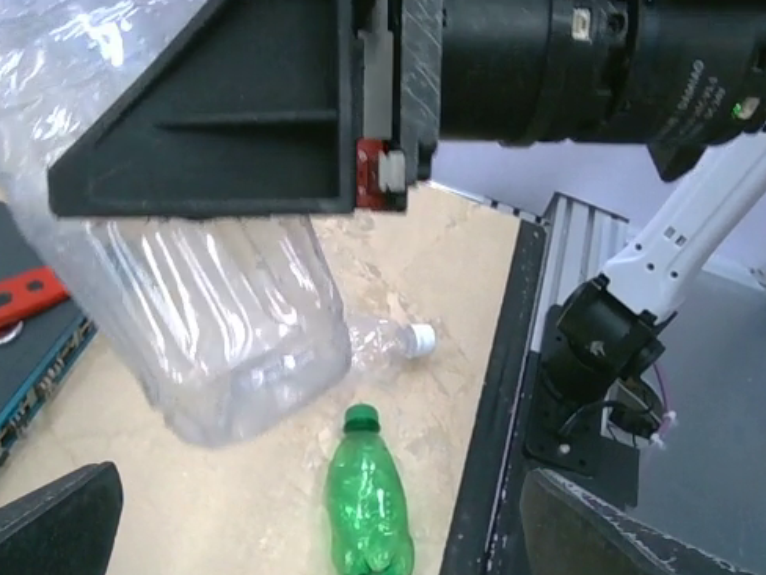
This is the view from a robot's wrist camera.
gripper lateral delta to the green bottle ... right by 0.017 m
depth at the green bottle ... 0.537 m
